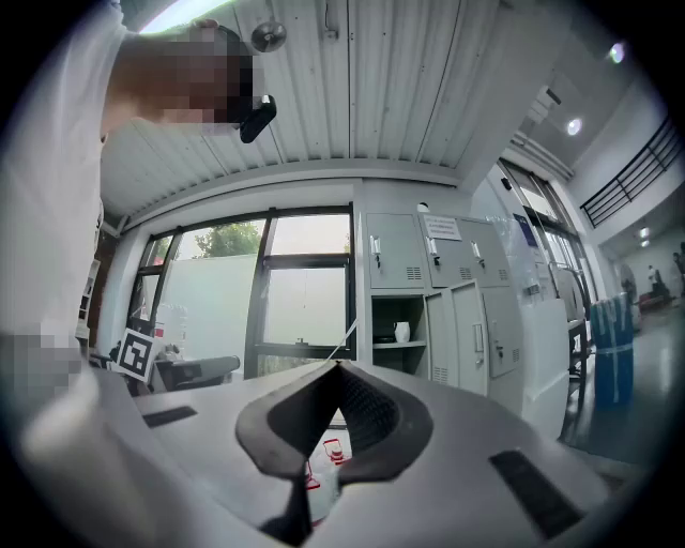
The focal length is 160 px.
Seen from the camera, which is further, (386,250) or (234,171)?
(234,171)

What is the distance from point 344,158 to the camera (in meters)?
1.48

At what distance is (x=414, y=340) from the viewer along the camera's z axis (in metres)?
0.78

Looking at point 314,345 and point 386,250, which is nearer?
point 386,250

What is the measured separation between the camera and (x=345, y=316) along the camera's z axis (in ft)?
4.45

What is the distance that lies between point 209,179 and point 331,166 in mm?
1542

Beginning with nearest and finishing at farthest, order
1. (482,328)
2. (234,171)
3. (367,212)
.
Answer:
(482,328) < (367,212) < (234,171)

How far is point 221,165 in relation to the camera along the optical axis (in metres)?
1.36

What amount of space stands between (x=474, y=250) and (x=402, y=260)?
1.453ft

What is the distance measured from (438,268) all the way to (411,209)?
3.121 feet

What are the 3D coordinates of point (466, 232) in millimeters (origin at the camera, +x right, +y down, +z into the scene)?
(705, -254, 772)

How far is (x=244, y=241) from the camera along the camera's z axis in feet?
5.44

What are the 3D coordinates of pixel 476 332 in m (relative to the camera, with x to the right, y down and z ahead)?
(0.448, 0.183, 0.431)

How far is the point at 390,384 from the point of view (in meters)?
0.07

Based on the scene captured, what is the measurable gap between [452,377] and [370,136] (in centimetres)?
189.7

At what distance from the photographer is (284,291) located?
1.44 metres

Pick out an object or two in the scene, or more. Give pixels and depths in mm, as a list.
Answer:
- cup (402, 332): 679 mm

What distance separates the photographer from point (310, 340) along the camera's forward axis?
1298 mm
